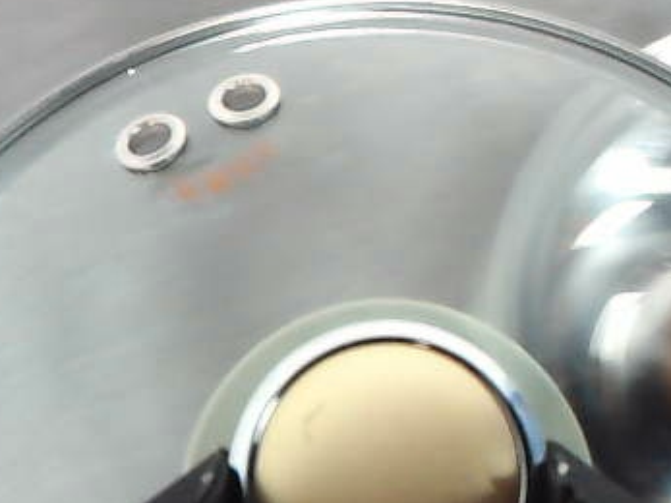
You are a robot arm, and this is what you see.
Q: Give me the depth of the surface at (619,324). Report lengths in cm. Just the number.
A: 31.0
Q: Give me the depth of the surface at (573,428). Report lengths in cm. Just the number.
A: 13.2
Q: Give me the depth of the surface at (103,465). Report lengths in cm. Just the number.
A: 37.1
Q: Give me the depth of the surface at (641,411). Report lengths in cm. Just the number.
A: 31.3
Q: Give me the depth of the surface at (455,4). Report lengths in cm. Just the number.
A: 20.0
